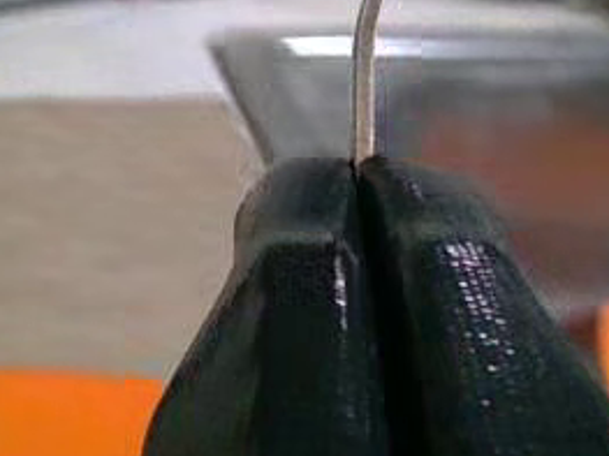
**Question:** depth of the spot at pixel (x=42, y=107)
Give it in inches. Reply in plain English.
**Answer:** Its depth is about 14.3 in.

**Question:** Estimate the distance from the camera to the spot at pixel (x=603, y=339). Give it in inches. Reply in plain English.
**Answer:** The spot at pixel (x=603, y=339) sits about 19.8 in away.

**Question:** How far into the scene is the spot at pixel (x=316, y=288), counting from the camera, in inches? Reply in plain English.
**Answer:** Approximately 2.8 in.

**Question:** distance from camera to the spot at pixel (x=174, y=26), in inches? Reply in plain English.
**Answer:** Approximately 17.3 in.

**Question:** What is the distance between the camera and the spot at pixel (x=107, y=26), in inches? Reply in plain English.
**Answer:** It's roughly 17.0 in from the lens.

